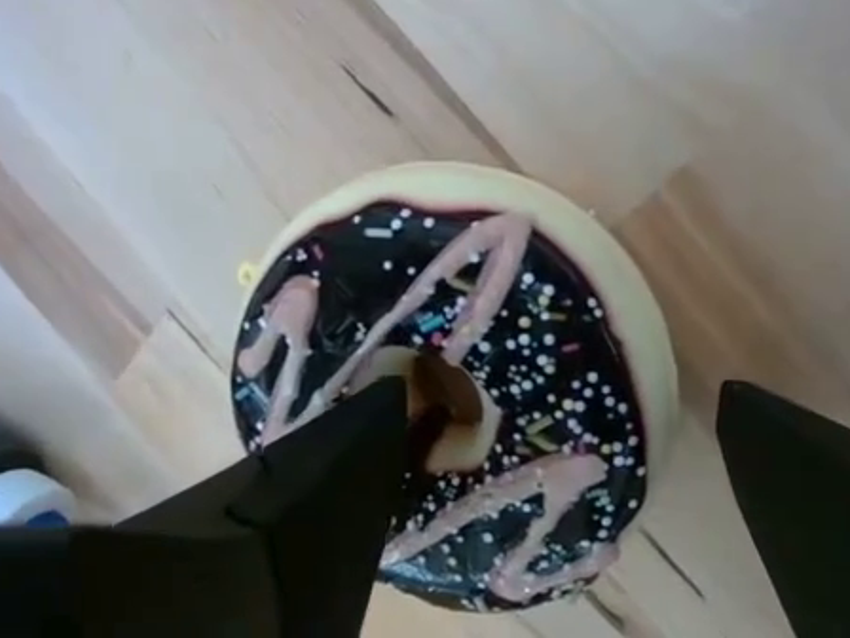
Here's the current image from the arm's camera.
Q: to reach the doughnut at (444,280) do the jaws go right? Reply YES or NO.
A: NO
